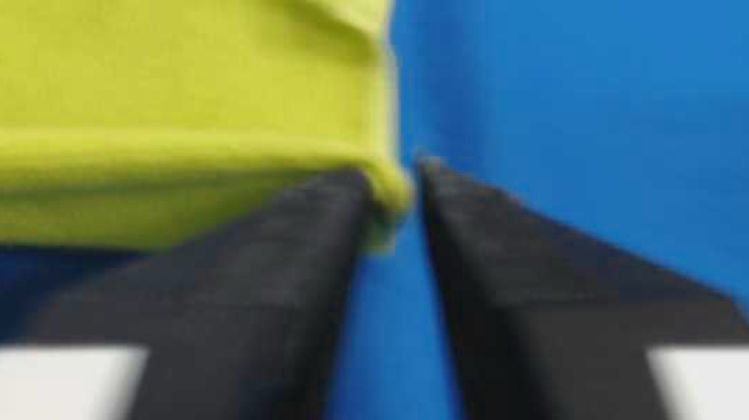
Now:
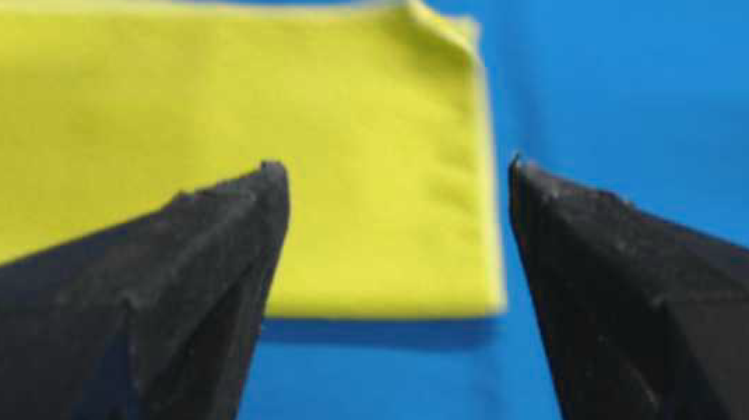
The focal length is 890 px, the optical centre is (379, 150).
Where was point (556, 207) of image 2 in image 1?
on the gripper
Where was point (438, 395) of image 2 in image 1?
out of view
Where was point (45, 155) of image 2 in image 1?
out of view
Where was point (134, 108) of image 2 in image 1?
out of view
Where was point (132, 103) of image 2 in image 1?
out of view
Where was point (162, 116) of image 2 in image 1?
out of view
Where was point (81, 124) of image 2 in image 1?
out of view
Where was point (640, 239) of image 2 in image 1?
on the gripper
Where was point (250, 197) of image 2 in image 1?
on the gripper
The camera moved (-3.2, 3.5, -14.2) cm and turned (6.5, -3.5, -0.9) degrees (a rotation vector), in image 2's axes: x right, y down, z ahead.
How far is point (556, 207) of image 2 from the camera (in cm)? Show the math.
Same point in image 1: it moves with the camera, so can't triangulate
Depth by eye ≈ 12.2 cm
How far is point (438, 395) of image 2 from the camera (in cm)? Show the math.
Same point in image 1: out of view, so can't triangulate
Depth by eye ≈ 31.9 cm
